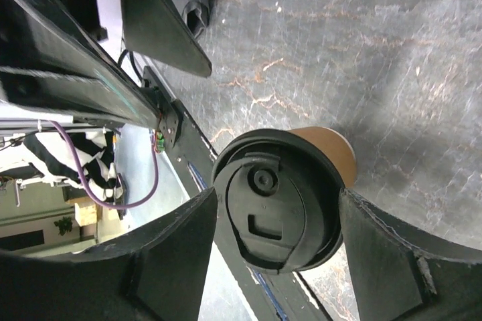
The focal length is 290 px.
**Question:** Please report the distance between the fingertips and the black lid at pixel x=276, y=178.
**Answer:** Distance from the claw tips to the black lid at pixel x=276, y=178 is estimated at 0.9 centimeters.

